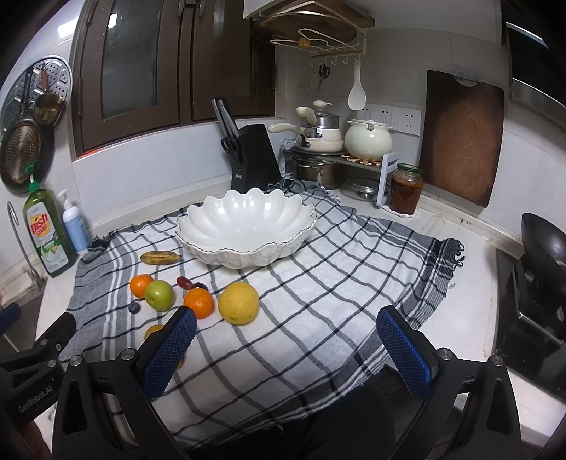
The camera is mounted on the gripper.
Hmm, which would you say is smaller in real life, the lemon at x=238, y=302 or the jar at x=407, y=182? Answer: the lemon
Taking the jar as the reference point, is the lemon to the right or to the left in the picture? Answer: left
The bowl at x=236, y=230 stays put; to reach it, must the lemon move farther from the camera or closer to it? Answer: farther
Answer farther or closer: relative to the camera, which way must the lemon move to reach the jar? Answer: farther
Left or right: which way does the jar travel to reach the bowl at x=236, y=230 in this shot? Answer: left
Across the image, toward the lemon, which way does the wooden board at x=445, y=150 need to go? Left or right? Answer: left
